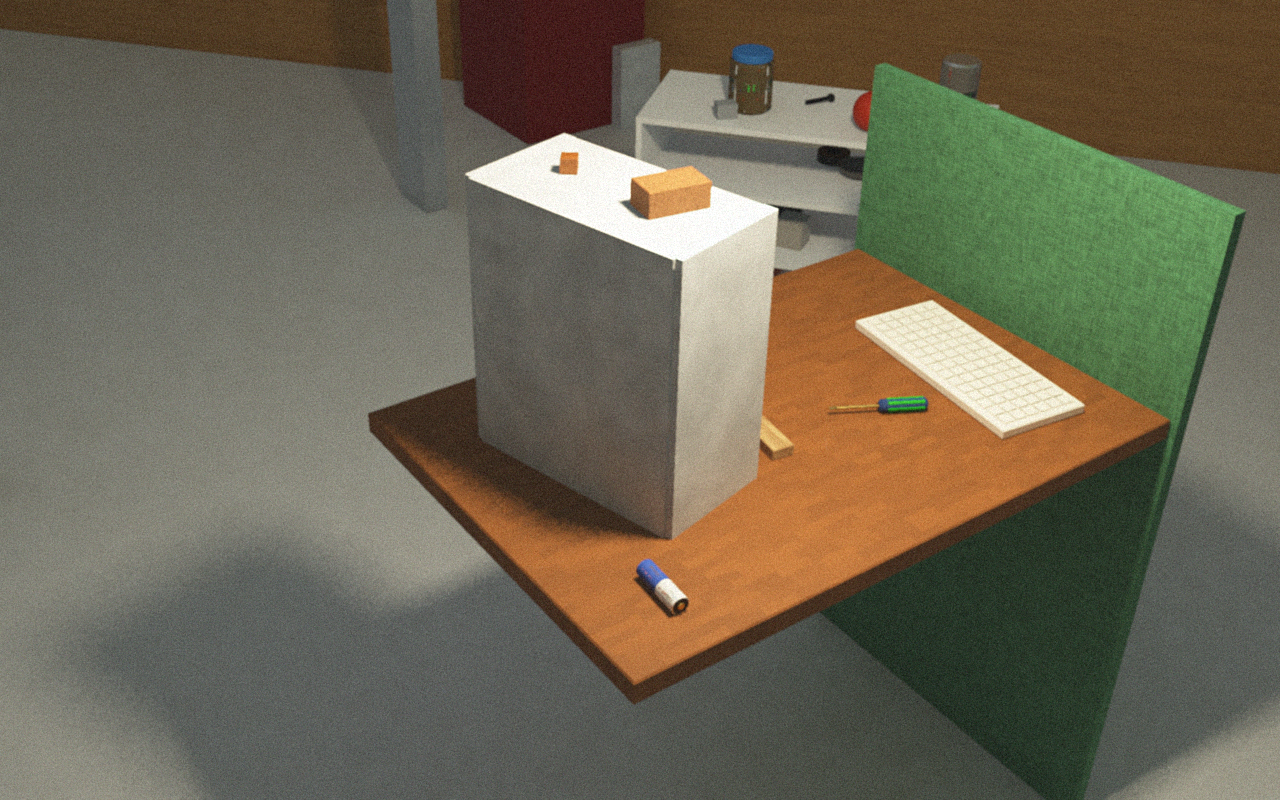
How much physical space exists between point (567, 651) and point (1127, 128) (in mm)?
2747

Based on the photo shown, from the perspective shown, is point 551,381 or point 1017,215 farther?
point 1017,215

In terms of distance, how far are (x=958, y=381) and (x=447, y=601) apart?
3.688 ft

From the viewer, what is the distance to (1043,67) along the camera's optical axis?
166.20 inches

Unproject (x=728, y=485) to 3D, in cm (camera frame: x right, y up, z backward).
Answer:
(9.9, -9.6, -156.9)

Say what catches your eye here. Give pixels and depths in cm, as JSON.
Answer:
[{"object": "screwdriver", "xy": [893, 405], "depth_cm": 172.5}, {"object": "cube", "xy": [569, 163], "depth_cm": 148.9}]

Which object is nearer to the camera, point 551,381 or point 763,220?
point 763,220

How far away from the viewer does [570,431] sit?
1548mm

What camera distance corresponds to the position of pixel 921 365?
5.923ft

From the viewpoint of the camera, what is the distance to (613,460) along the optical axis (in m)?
1.52

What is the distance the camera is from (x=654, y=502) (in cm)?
150.3

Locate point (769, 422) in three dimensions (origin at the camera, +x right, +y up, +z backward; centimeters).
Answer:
(15.6, -2.7, -168.5)

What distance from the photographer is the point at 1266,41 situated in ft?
13.19

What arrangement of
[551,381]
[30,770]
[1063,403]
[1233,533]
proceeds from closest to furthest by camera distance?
1. [551,381]
2. [1063,403]
3. [30,770]
4. [1233,533]

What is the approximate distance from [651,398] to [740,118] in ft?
4.45

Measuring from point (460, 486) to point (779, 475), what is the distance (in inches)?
14.43

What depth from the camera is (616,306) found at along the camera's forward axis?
141.5 centimetres

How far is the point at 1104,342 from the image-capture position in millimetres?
1787
